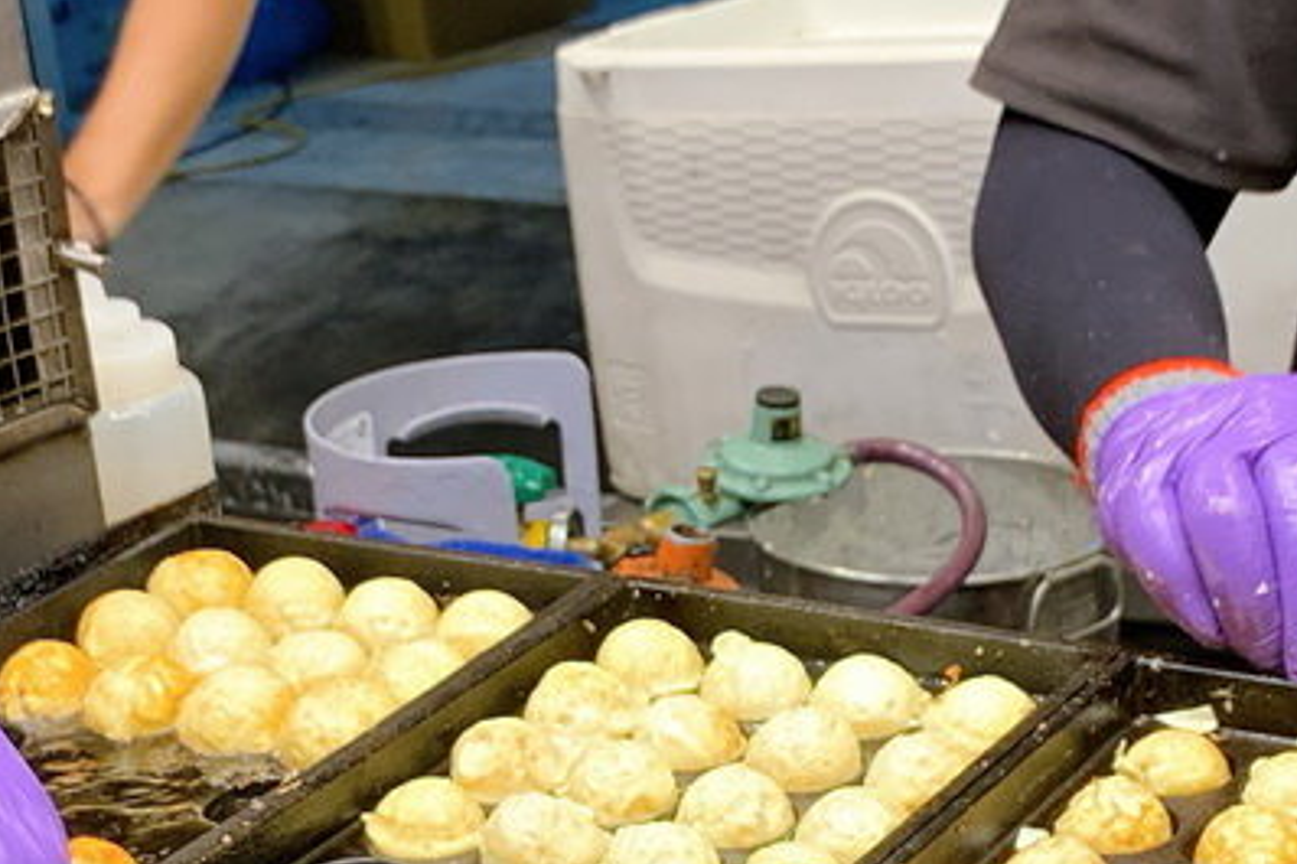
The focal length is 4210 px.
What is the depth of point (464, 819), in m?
1.453
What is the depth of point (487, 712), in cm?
152.1
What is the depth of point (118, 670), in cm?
155.4
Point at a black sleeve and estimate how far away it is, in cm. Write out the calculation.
Location: (1090, 265)
Endpoints: (1041, 122), (1122, 370)
Size in the image = √((1122 - 1041)² + (370 - 122)²) = 261 px
Real size ≈ 10.4 cm
Depth = focal length × real size / size in the image = 4210 × 10.4 / 261 = 167.8 cm
